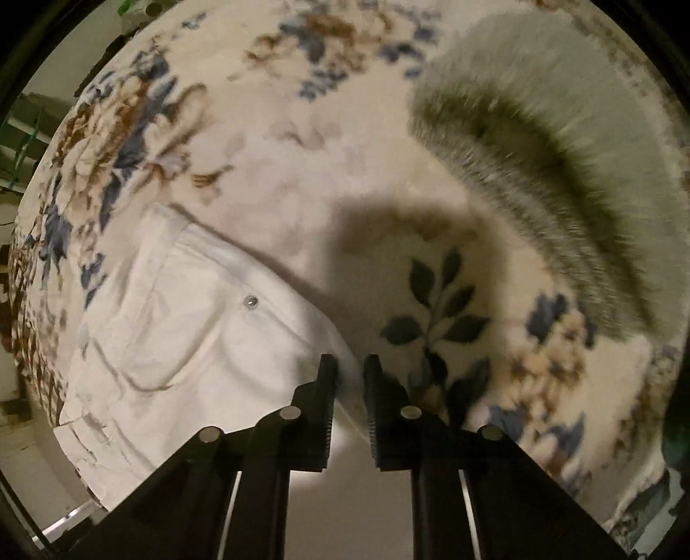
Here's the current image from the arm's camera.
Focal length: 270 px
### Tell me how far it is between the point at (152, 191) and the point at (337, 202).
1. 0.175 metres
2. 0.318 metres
1. 0.175 metres

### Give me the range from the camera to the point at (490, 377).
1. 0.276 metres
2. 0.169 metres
2. 0.169 metres

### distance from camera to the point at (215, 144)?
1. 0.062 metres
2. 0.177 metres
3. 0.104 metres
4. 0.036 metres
2. 0.177 metres

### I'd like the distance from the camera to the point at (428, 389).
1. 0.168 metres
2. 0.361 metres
1. 0.168 metres

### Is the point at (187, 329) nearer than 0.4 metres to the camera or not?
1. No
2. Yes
2. Yes

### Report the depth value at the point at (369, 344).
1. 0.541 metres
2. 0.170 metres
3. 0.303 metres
2. 0.170 metres

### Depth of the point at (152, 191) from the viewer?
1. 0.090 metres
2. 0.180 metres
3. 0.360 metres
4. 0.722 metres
2. 0.180 metres

